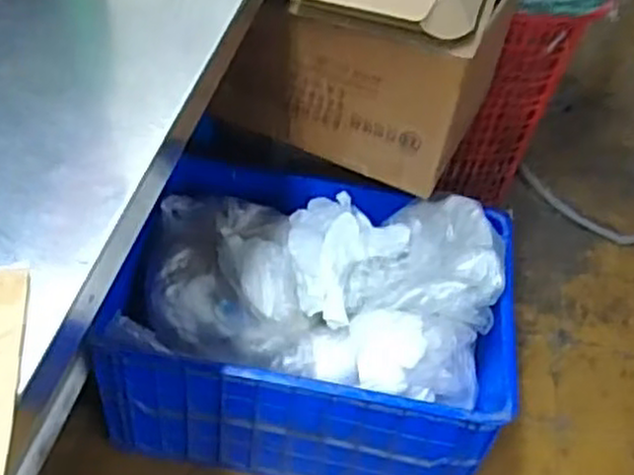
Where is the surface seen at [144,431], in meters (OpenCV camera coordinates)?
(-0.279, 0.313, 1.217)

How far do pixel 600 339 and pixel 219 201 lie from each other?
34.31 inches

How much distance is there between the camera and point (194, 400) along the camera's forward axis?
3.793 feet

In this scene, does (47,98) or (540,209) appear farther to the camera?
(540,209)

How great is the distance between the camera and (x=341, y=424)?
1123 millimetres

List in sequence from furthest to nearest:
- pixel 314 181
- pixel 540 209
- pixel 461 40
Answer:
pixel 540 209
pixel 314 181
pixel 461 40

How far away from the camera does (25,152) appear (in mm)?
616

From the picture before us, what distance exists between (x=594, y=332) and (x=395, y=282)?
65.5cm

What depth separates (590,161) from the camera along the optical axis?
1991 millimetres

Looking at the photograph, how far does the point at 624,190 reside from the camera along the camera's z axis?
1.923m

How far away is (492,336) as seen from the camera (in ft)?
3.914

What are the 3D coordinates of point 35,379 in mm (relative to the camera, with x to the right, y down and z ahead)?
(-180, 91, 482)

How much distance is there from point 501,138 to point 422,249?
531 millimetres

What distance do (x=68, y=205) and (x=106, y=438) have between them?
78.3 centimetres

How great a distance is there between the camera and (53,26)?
2.425 ft

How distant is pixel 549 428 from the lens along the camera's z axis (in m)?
1.387

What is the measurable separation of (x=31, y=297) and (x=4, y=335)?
0.117 feet

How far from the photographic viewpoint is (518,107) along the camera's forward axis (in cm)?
158.2

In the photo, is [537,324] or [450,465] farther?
[537,324]

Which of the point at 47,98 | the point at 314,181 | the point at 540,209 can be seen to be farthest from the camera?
the point at 540,209

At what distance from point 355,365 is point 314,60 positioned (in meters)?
0.451

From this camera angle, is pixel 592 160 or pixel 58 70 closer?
pixel 58 70

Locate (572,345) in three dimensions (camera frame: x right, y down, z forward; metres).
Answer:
(0.527, 0.223, 1.562)
